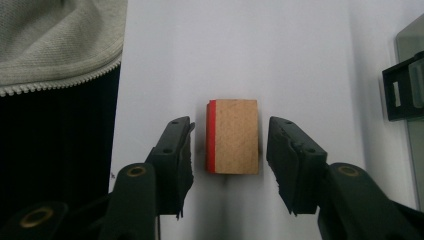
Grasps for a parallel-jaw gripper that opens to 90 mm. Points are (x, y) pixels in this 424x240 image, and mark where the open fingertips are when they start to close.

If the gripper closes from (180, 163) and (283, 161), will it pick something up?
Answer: Yes

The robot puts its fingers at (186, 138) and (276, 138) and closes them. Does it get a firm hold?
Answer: Yes

